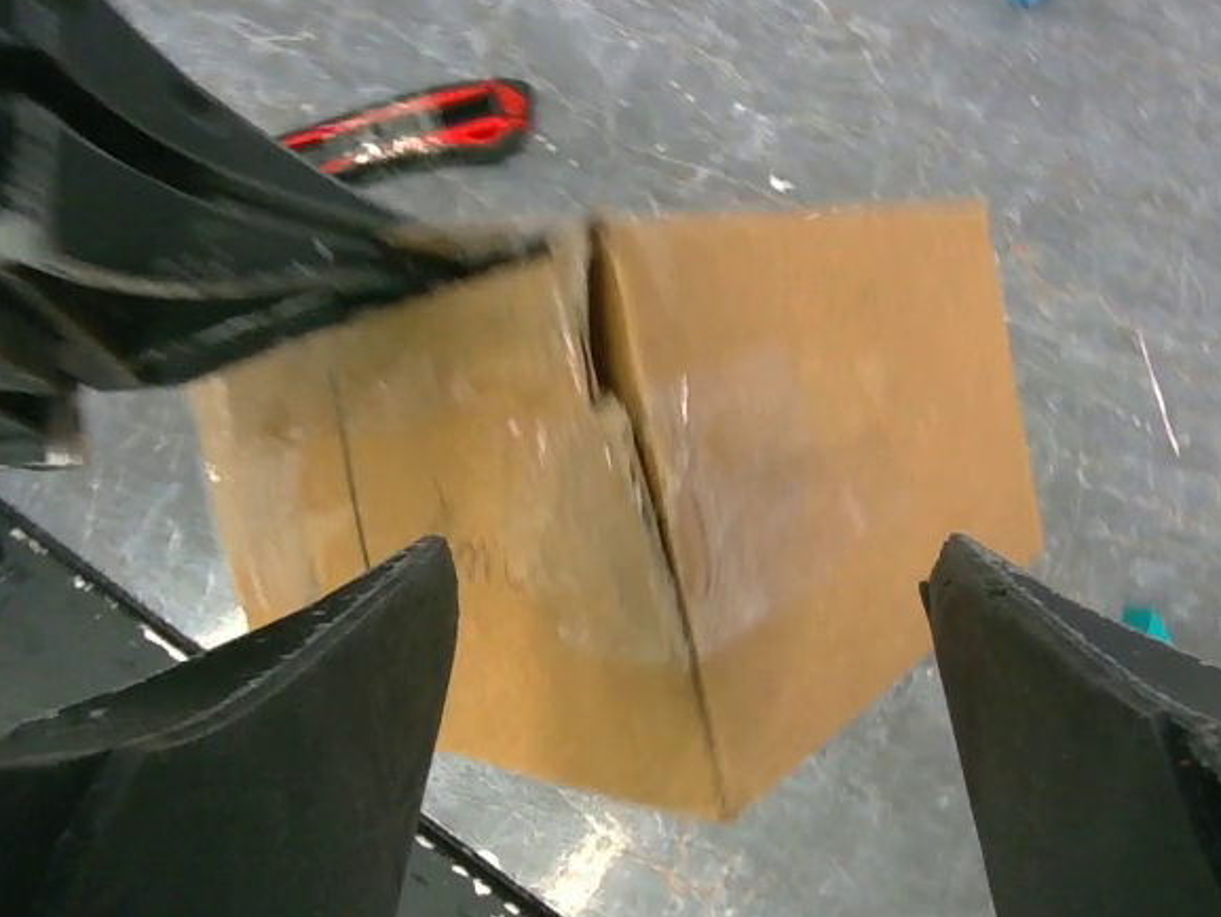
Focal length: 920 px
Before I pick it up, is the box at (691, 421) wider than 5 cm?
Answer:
Yep.
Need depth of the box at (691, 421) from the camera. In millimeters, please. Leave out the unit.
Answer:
167
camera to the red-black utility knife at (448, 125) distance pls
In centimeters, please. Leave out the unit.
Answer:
44.2
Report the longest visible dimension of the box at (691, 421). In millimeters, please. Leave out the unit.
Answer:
241
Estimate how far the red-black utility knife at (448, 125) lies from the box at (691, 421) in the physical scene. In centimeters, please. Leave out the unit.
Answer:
33.8
